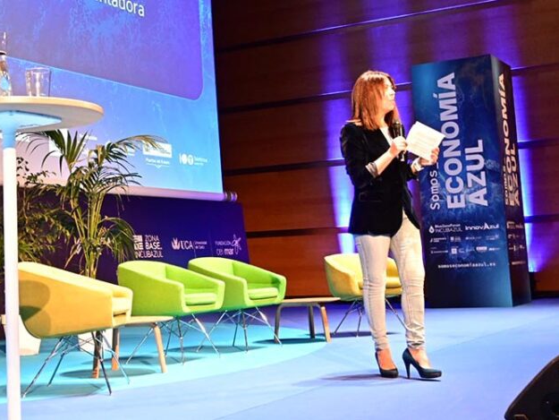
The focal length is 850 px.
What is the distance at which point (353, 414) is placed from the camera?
3.16 metres

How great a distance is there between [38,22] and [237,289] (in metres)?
2.83

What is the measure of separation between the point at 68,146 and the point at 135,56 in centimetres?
216

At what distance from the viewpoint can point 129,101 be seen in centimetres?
783

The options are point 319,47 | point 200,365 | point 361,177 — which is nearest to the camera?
point 361,177

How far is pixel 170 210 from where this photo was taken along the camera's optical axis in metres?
8.46

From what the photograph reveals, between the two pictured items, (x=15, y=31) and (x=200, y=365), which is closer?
(x=200, y=365)

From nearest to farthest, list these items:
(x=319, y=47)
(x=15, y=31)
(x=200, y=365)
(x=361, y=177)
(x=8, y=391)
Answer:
(x=8, y=391), (x=361, y=177), (x=200, y=365), (x=15, y=31), (x=319, y=47)

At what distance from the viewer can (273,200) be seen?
1097 centimetres

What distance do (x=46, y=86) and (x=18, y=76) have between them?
14.6 ft

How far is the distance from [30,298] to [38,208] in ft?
6.62

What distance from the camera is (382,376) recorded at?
4.09 metres

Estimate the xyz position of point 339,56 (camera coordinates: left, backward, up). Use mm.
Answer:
(-739, -10557, 1887)

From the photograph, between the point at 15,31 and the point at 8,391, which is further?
the point at 15,31

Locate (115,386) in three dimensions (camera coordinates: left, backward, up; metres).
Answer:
(0.86, -4.45, -0.92)

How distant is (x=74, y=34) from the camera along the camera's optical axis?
24.0ft

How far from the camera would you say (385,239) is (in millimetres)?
4027

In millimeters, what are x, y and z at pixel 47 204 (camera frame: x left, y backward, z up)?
(1832, -6716, 42)

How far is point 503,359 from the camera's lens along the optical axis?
4515 mm

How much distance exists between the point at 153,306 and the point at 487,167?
4.33 m

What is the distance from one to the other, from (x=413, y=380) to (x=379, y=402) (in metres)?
0.60

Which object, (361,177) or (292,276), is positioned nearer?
(361,177)

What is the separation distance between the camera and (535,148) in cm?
943
